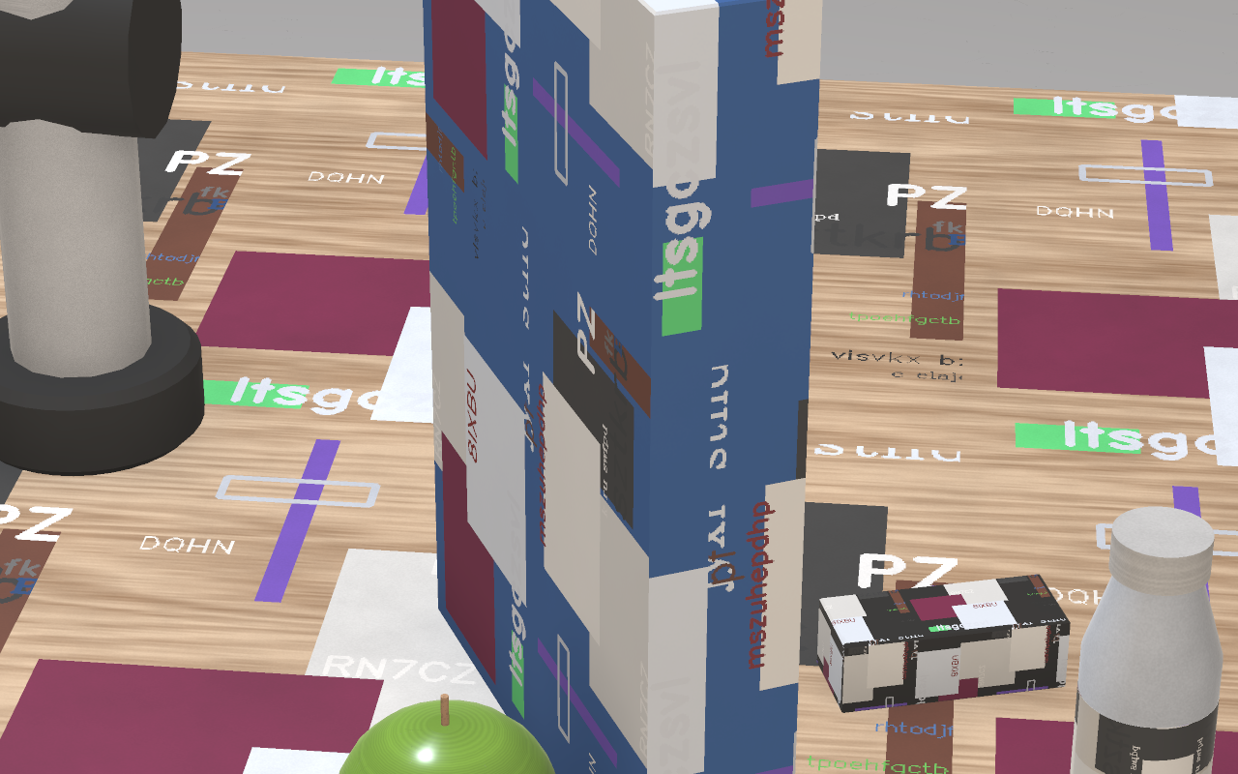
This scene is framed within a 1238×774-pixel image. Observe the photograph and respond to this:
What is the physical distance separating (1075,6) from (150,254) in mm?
2830

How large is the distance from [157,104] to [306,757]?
0.903ft

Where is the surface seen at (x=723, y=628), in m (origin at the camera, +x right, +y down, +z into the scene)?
(0.031, 0.072, 0.976)

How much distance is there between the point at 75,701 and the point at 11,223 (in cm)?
21.1

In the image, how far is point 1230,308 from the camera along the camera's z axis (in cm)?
140.6

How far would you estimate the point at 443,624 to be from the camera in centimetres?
117.8

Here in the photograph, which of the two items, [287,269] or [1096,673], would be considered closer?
[1096,673]

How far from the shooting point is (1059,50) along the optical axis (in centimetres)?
400.3

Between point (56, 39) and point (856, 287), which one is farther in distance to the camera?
point (856, 287)

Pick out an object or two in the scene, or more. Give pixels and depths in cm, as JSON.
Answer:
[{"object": "box", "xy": [942, 642], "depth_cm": 112.3}]

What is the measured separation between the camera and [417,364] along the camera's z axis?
1357mm

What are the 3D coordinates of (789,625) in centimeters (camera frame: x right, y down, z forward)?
(5.1, 7.2, 98.4)

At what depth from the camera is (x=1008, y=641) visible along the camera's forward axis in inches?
44.43

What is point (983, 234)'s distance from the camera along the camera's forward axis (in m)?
1.47

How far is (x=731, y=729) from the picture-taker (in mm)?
994

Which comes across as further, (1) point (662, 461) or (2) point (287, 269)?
(2) point (287, 269)

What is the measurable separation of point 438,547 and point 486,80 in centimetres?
21.3

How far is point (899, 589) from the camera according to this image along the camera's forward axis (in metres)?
1.15
